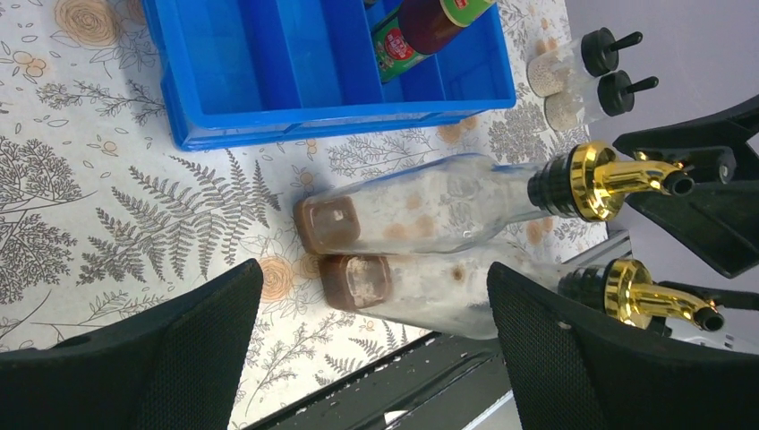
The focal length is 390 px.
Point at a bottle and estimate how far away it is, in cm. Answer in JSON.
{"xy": [436, 208], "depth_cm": 22.1}
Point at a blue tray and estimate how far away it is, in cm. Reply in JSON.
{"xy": [272, 75], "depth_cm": 32.6}
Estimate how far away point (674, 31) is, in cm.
62.8
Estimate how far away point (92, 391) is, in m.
0.060
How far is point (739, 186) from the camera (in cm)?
23.1
